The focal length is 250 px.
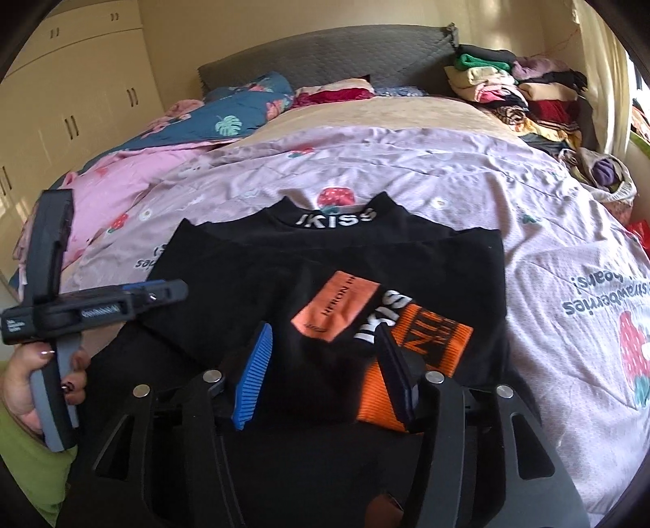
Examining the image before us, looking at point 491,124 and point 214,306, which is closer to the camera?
point 214,306

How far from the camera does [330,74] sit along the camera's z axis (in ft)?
4.769

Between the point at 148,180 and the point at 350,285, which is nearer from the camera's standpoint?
the point at 350,285

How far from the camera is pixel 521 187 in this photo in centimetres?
31.6

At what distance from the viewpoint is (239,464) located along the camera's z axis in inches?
4.41

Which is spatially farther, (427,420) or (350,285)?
(350,285)

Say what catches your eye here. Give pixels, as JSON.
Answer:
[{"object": "orange cuff", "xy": [410, 345]}]

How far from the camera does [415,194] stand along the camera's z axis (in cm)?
32.7

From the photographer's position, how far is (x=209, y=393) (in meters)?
0.064

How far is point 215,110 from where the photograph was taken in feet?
2.705

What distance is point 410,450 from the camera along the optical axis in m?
0.111

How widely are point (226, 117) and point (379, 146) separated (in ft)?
2.356

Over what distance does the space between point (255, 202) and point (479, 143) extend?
1.655 ft

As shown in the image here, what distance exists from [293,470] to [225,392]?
0.296 feet

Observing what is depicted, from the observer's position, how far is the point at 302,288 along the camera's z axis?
0.683ft

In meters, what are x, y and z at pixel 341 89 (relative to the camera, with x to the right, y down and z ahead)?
(0.121, -1.141, 1.320)

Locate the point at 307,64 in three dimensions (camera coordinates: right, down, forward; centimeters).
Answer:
(-11.7, -153.0, 143.1)

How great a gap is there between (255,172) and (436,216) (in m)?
0.361
